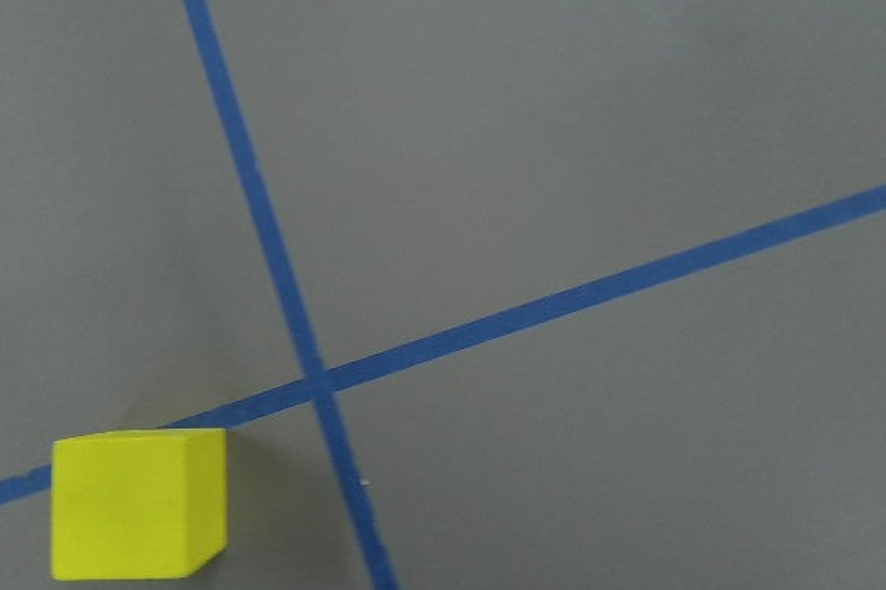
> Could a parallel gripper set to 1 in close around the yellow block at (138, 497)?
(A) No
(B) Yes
(A) No
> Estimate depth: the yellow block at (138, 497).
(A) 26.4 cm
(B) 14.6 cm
(A) 26.4 cm
